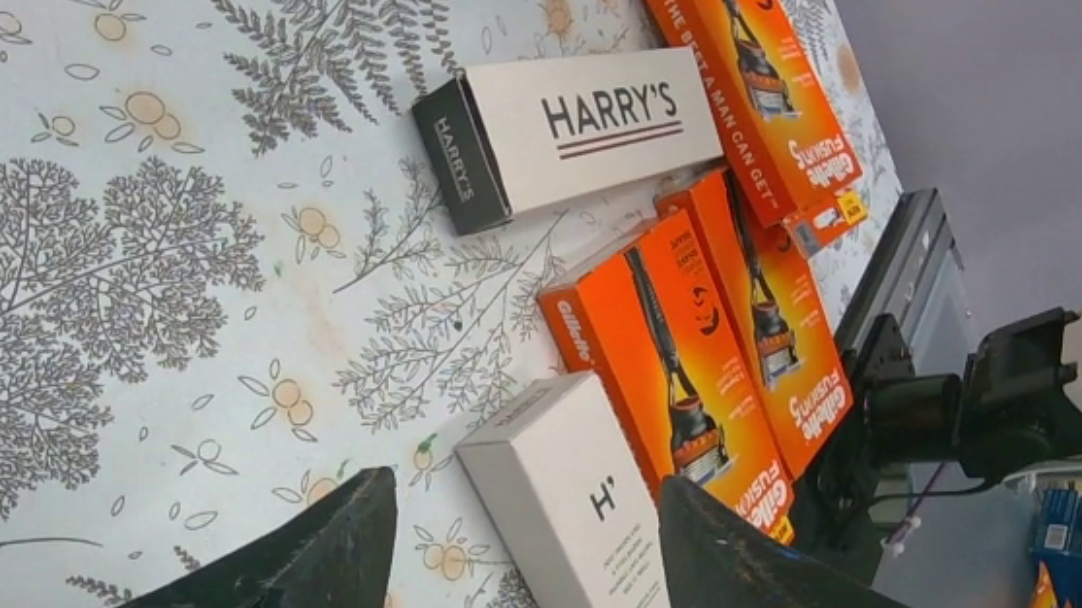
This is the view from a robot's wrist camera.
compared to the orange box at (766, 282), the slim box at (550, 467) is more to the left in this shot.
Which way the orange box at (766, 282) moves to reach the white box at (523, 136), left or right in the image: left.
In image terms, the vertical direction the orange box at (766, 282) must move to reach the white box at (523, 136) is up.
Pushing the orange box at (766, 282) to the white box at (523, 136) moves it, in depth from the camera, closer
the depth move for the orange box at (766, 282) to reach the slim box at (550, 467), relative to the camera, is closer
